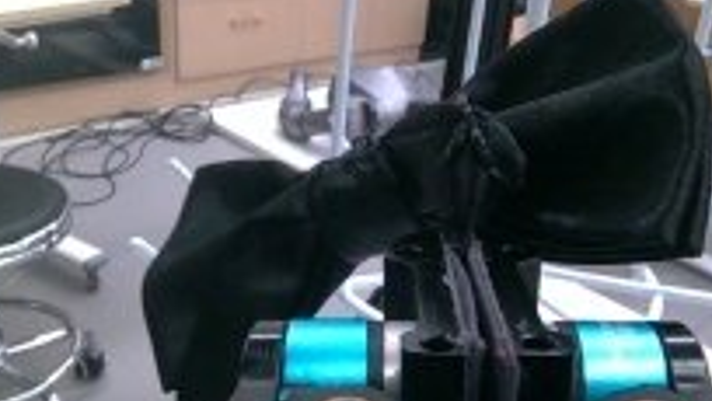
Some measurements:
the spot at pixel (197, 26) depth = 278 centimetres.
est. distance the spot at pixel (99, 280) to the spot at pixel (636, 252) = 175 centimetres.
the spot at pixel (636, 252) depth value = 10 centimetres.
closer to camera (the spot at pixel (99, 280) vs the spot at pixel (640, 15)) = The spot at pixel (640, 15).
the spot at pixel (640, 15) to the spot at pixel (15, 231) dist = 111 centimetres.
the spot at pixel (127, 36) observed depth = 265 centimetres.
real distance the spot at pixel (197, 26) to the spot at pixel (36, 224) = 180 centimetres.
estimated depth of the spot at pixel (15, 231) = 108 centimetres.
